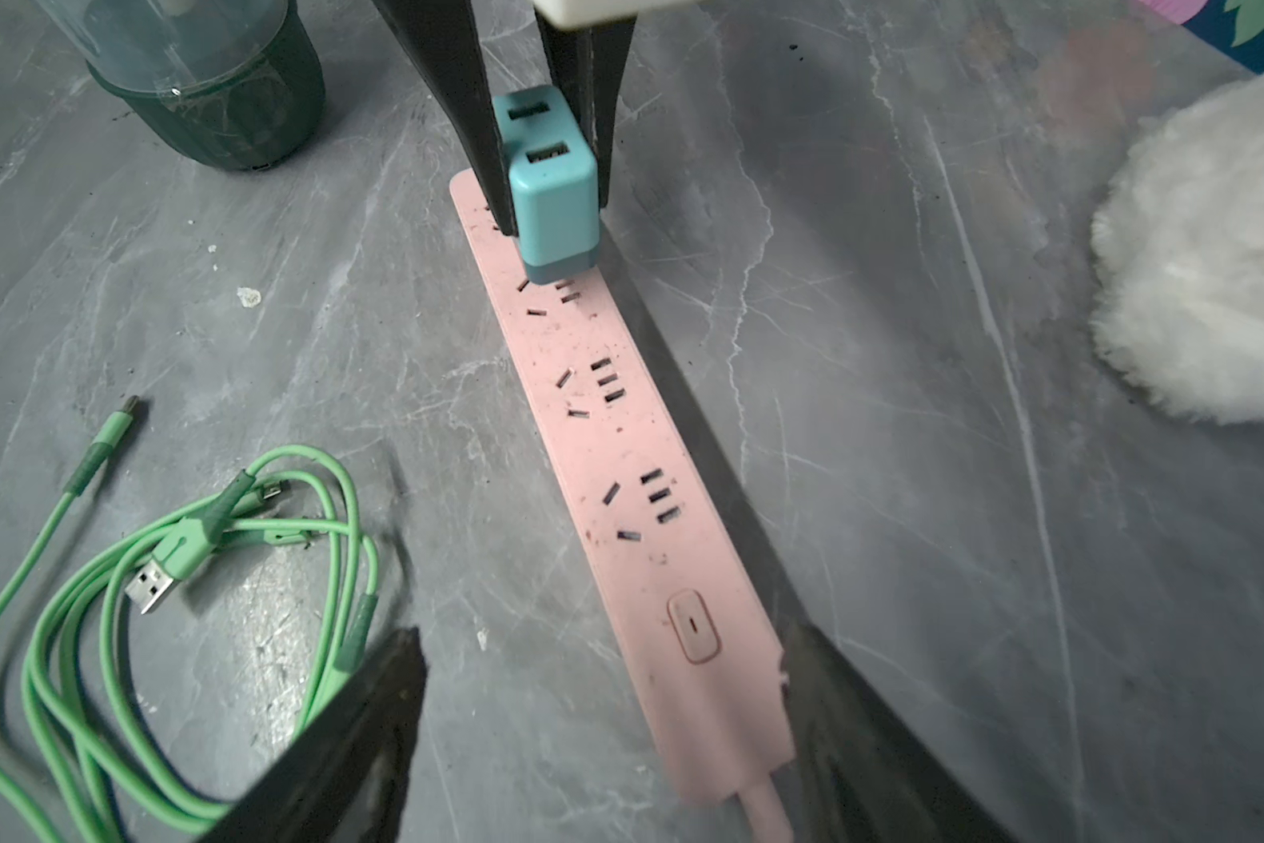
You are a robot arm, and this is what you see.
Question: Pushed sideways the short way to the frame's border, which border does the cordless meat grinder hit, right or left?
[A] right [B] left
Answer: [B]

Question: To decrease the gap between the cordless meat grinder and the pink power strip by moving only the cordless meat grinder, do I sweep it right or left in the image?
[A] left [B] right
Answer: [B]

